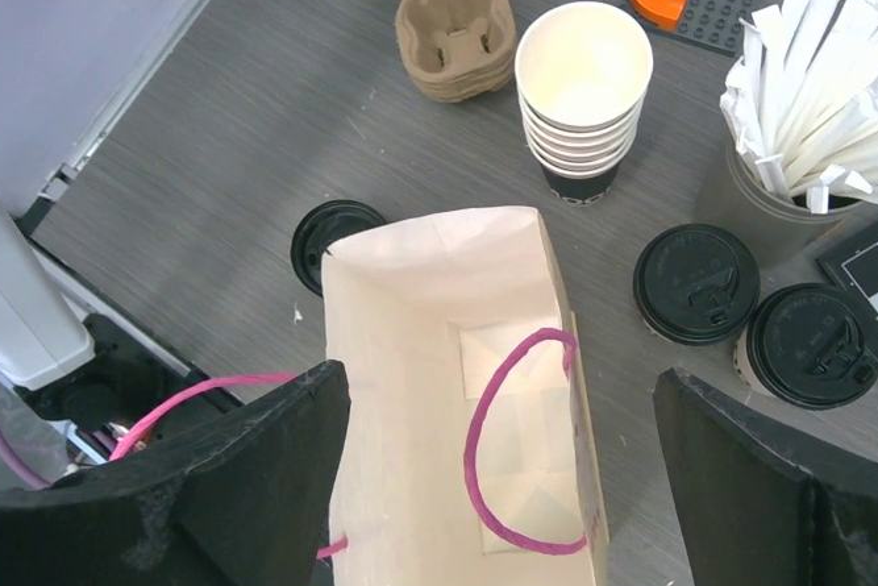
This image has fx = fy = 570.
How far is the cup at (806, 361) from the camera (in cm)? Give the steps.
Actual span ≈ 8.6 cm
Opposite edges: (793, 403), (831, 286)
Apparent span = sqrt((831 - 793)^2 + (403 - 286)^2) = 123 px
Distance from the camera = focal length * actual span / apparent span = 570 * 8.6 / 123 = 39.9 cm
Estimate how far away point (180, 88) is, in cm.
63.5
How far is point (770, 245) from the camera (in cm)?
45.3
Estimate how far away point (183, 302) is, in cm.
58.7
